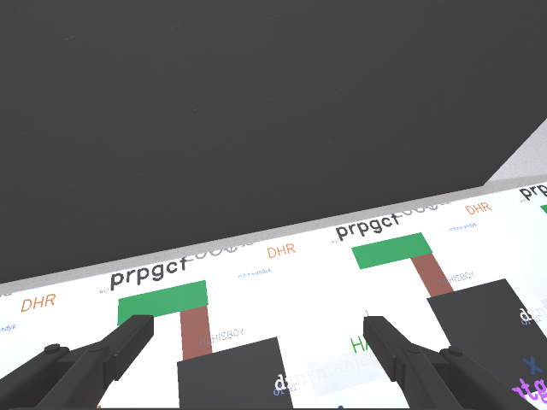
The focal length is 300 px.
In this photo, of the surface at (383, 270) and the surface at (52, 178), the one closer to the camera is the surface at (383, 270).
The estimated depth of the surface at (249, 381) from the camera is 21.2cm.
The camera is separated from the surface at (74, 254) by 84.3cm.
From the viewpoint of this photo, the surface at (235, 271) is 25.8cm away.
The surface at (183, 295) appears at a camera distance of 24.6cm.
The camera's distance to the surface at (225, 383) comes out to 21.1cm.
